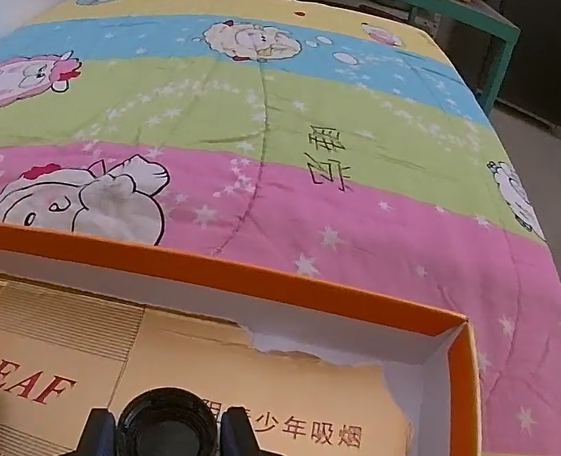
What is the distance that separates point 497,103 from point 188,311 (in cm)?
205.0

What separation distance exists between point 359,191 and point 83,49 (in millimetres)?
274

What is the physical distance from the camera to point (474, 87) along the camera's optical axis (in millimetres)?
1736

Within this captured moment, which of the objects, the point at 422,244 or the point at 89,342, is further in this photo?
the point at 422,244

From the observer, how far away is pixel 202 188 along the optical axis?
0.648 ft

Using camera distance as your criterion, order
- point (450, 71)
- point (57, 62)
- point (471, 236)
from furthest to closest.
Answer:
point (450, 71) > point (57, 62) > point (471, 236)

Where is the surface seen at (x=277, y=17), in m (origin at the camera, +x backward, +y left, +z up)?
(-0.415, -0.010, 0.230)

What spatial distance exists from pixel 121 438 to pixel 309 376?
66 mm

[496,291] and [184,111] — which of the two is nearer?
[496,291]

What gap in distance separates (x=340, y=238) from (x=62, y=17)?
0.429m

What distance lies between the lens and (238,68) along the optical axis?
0.996ft

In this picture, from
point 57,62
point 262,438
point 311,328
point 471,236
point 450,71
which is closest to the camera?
point 262,438

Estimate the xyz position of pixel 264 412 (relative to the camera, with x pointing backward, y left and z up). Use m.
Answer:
(-0.125, 0.003, -0.059)

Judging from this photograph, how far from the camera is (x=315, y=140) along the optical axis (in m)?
0.244

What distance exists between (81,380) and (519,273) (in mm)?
216

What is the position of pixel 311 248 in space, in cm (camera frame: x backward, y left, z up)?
(-18.3, -1.3, -0.8)

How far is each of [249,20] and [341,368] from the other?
371 millimetres

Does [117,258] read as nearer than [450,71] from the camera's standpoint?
Yes

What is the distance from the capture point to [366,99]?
0.296 meters

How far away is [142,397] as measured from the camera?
0.364 feet

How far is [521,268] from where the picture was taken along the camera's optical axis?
0.204 meters

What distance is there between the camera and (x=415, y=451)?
0.398ft

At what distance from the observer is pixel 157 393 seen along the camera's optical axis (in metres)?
0.113
